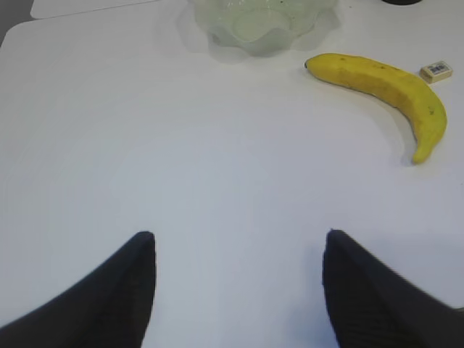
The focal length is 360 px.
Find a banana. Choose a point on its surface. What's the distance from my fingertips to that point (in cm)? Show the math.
Where the fingertips would meet: pixel (239, 255), depth ≈ 12.0 cm
Banana: pixel (384, 85), depth ≈ 42.9 cm
Ahead = object depth - fingertip depth = 42.9 - 12.0 = 30.9 cm
Right of the fingertips ≈ 17.9 cm
Down from the fingertips ≈ -12.2 cm
Distance = sqrt(ahead^2 + right^2 + down^2) = sqrt(30.9^2 + 17.9^2 + (-12.2)^2) = 37.7 cm
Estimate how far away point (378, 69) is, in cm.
43.2
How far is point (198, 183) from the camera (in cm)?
39.9
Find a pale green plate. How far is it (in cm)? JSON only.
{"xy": [261, 22], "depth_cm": 57.3}
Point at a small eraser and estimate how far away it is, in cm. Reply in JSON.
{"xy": [436, 69], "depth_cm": 45.7}
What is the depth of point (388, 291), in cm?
8.2
